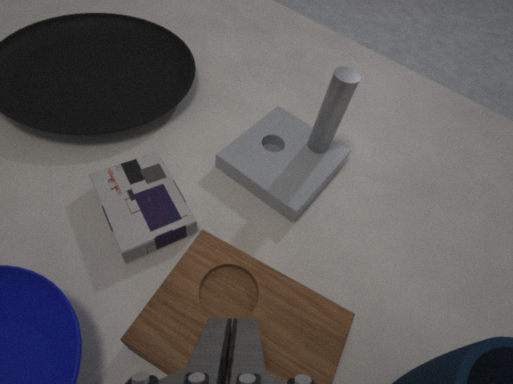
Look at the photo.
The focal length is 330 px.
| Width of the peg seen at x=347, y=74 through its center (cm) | 1.8 |
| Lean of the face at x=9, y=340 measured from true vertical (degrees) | 90 |
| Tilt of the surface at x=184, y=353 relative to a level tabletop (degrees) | 0 |
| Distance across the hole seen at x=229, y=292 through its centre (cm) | 3.3 |
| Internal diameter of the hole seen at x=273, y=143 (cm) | 1.9 |
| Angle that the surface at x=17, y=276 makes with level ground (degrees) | 72 |
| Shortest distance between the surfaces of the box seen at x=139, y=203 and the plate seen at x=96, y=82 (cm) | 3.2 |
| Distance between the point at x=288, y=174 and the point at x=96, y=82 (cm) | 19.3 |
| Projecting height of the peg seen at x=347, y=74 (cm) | 6.8 |
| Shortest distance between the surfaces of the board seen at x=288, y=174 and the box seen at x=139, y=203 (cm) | 3.8 |
